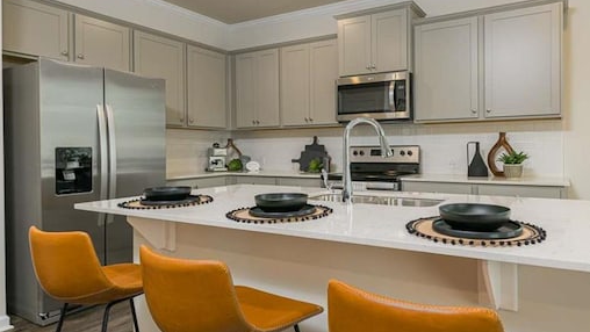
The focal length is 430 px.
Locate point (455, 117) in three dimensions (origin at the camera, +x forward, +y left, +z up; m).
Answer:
(3.54, -1.36, 0.41)

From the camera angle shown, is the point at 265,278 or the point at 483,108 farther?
the point at 483,108

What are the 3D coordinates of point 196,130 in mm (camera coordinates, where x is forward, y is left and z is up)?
(4954, 1117, 407)

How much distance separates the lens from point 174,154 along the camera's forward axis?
4.72 metres

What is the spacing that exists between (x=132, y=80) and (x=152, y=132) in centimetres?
43

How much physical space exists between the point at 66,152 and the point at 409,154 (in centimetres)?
282

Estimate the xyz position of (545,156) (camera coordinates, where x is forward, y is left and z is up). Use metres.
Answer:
(3.45, -2.09, 0.08)

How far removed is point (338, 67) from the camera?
13.3 ft

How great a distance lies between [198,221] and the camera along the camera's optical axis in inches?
60.5

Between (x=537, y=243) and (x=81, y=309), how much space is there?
297cm

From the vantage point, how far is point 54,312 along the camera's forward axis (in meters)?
2.88

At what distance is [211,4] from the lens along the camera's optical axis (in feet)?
14.9

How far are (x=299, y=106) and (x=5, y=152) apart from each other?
2.55 m

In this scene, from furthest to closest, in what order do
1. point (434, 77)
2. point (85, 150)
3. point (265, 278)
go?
point (434, 77) > point (85, 150) > point (265, 278)

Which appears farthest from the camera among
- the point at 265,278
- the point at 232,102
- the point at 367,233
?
the point at 232,102

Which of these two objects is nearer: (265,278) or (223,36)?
(265,278)

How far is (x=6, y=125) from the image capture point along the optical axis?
3041 millimetres

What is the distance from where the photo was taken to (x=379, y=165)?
13.7 feet

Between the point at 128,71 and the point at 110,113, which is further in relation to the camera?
the point at 128,71

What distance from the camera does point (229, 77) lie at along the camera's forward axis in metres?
5.00

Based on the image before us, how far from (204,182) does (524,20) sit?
3208 mm

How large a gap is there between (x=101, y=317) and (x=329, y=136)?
8.95 ft

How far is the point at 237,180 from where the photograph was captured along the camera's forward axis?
461cm
